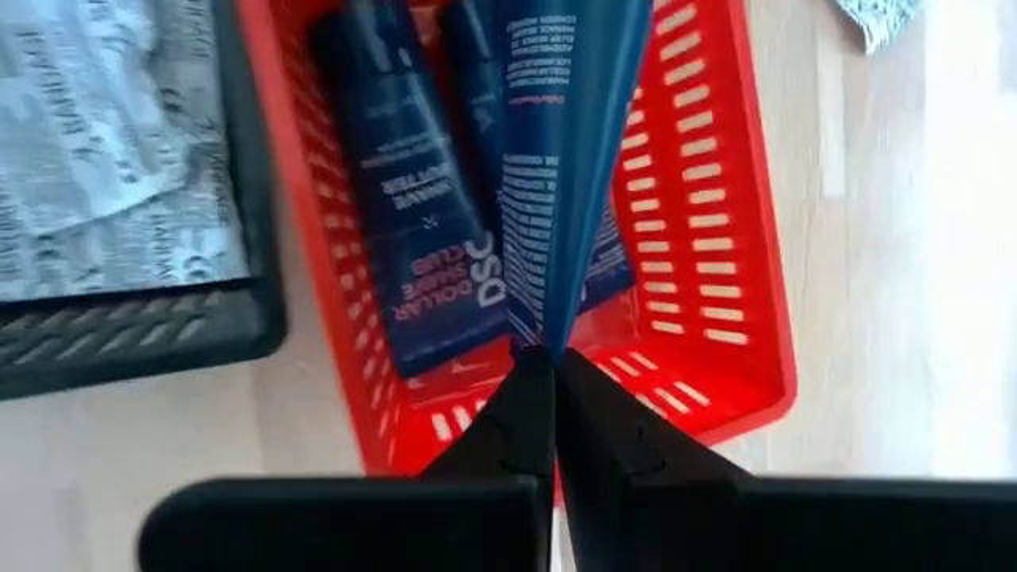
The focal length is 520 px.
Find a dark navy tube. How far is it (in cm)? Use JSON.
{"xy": [436, 262], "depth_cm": 14.7}
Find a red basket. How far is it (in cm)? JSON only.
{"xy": [690, 339], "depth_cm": 16.7}
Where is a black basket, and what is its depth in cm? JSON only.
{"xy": [86, 340], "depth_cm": 10.7}
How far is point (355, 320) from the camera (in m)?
0.111
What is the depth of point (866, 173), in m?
0.219
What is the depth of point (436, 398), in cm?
16.2
